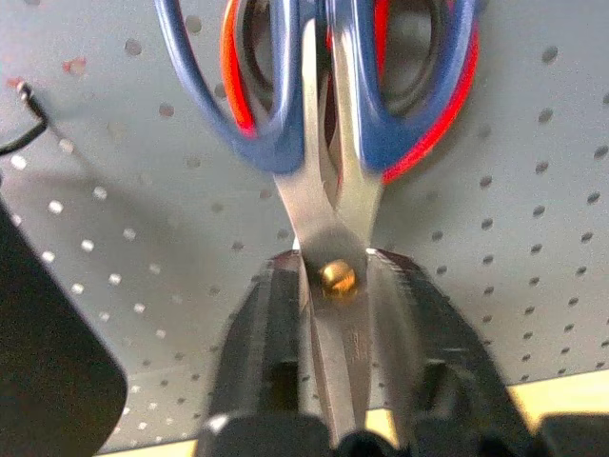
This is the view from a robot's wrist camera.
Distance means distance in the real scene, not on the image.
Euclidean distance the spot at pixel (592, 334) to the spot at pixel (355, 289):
0.218 m.
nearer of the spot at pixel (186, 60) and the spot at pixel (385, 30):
The spot at pixel (186, 60).
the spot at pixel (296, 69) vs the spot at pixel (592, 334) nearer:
The spot at pixel (296, 69).
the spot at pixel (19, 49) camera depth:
0.137 m.
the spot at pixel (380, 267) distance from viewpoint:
0.095 m.
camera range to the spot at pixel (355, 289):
0.108 m.
